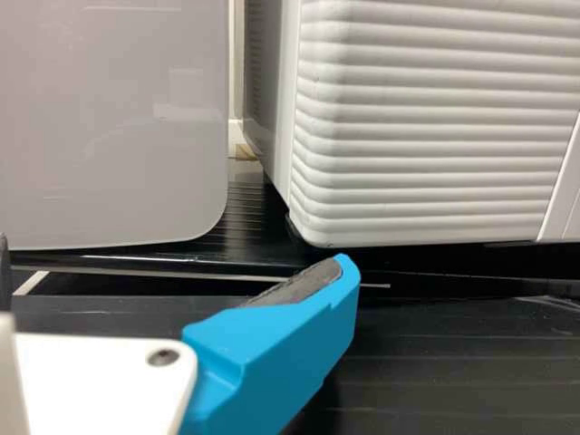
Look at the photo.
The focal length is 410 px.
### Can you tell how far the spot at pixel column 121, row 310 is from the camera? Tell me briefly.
The distance between the lens and the spot at pixel column 121, row 310 is 23.0 cm.

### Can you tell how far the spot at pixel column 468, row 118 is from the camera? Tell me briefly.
The distance between the lens and the spot at pixel column 468, row 118 is 21.7 cm.

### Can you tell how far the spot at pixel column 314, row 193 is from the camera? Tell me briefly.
The distance between the lens and the spot at pixel column 314, row 193 is 22.6 cm.

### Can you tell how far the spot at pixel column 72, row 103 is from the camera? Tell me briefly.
The distance between the lens and the spot at pixel column 72, row 103 is 22.6 cm.

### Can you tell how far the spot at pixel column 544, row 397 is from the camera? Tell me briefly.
The distance between the lens and the spot at pixel column 544, row 397 is 19.2 cm.

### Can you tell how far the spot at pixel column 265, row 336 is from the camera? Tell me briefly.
The distance between the lens and the spot at pixel column 265, row 336 is 8.8 cm.

